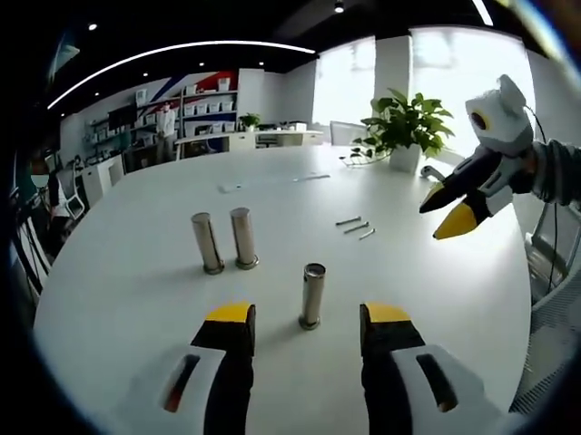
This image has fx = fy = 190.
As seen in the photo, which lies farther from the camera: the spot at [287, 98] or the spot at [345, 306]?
the spot at [287, 98]
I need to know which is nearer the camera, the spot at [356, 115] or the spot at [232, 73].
the spot at [356, 115]
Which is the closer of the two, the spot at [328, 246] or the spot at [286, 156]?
the spot at [328, 246]
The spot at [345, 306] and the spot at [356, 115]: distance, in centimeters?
350 centimetres
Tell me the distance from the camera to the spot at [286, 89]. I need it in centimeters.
454 centimetres
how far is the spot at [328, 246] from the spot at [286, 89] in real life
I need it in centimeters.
577 centimetres
